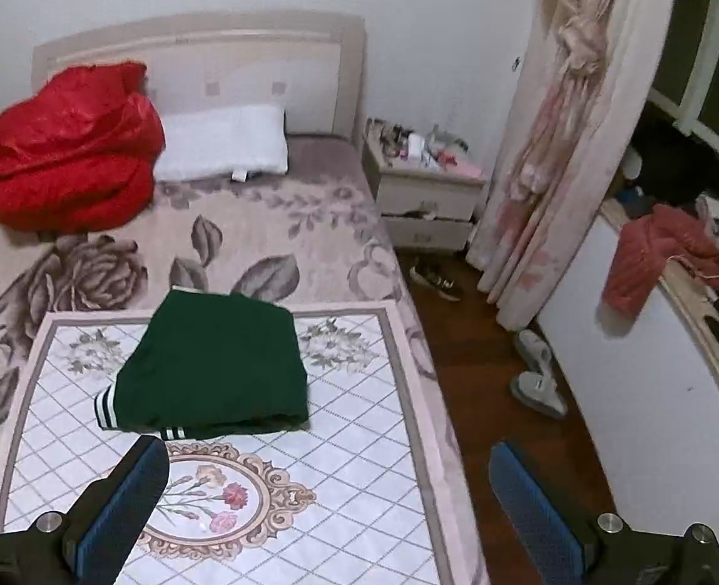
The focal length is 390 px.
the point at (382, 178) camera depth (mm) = 1631
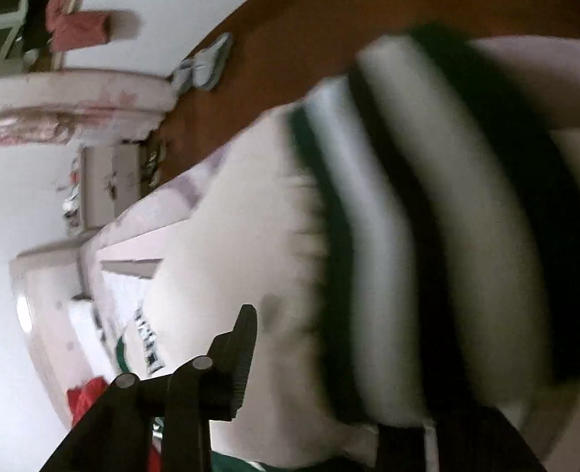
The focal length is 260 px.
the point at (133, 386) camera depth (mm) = 67
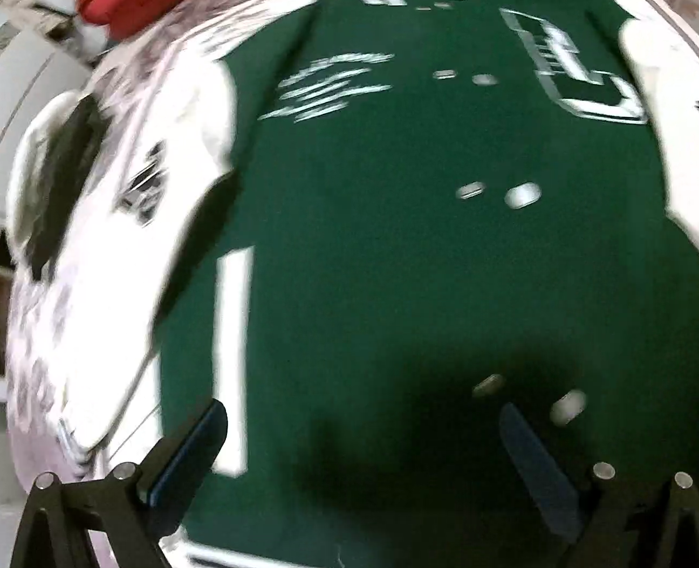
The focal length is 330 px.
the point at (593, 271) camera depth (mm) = 168
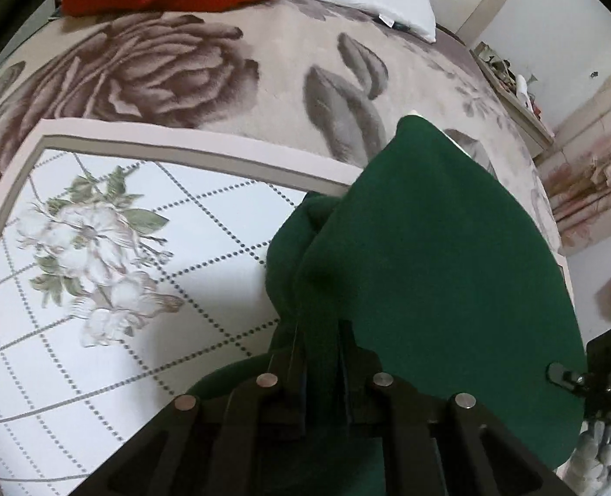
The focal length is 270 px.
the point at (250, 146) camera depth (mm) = 223
